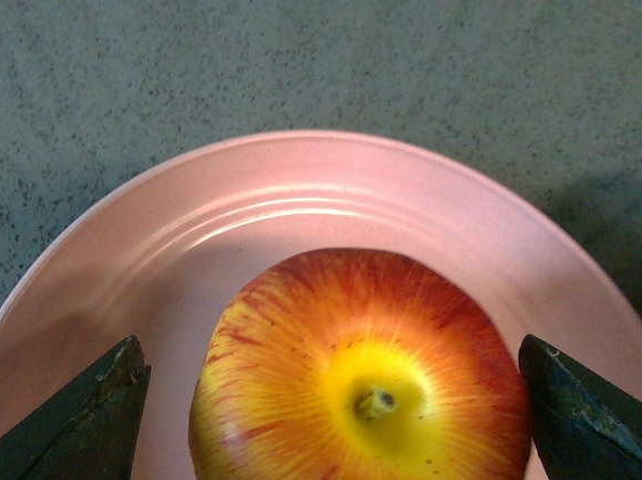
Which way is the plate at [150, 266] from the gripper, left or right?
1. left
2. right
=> 1
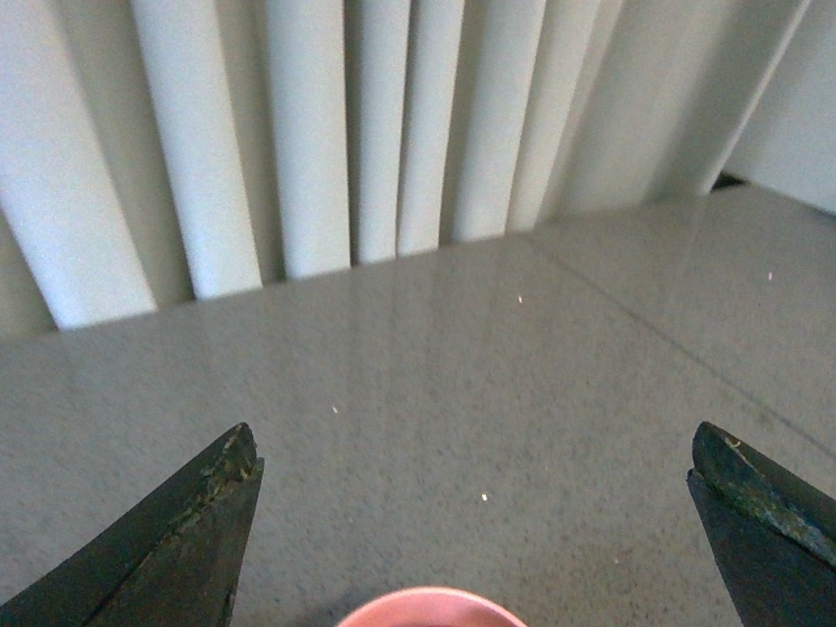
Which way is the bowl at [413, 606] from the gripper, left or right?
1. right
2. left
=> 2
